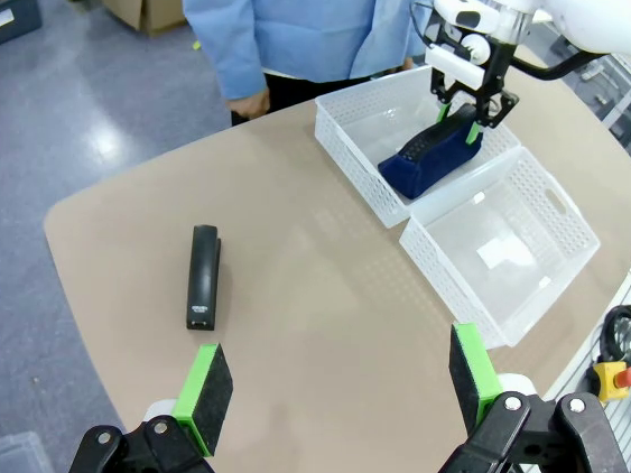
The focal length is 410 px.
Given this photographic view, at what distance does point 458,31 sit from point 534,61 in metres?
0.650

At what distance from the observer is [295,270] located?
515mm

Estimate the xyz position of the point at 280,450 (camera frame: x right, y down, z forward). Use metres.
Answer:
(-0.038, 0.237, 0.409)

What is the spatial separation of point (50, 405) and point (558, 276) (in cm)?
146.1

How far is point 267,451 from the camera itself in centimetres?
40.6

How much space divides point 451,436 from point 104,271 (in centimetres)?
48.0

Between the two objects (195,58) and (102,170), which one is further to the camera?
(195,58)

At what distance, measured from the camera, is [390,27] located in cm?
68.6

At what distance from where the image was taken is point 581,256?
1.819ft

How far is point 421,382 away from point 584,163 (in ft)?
2.113

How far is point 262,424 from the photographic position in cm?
41.9

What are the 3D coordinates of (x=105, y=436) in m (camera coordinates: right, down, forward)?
(-0.056, 0.054, 0.090)

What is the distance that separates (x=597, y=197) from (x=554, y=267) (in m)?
0.266

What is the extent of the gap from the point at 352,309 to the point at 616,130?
8.861 ft

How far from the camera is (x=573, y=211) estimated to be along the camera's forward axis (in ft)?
1.885

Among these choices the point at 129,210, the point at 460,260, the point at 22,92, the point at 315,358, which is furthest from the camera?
the point at 22,92

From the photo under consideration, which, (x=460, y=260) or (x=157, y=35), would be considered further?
(x=157, y=35)

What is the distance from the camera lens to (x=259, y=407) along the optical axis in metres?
0.427

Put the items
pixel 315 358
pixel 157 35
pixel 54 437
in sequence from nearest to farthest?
pixel 315 358
pixel 54 437
pixel 157 35

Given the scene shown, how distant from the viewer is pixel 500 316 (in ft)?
1.761

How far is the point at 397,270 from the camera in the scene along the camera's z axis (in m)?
0.543

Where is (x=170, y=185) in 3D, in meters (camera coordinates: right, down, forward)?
(-0.200, -0.070, 0.536)

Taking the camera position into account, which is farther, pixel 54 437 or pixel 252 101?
pixel 54 437
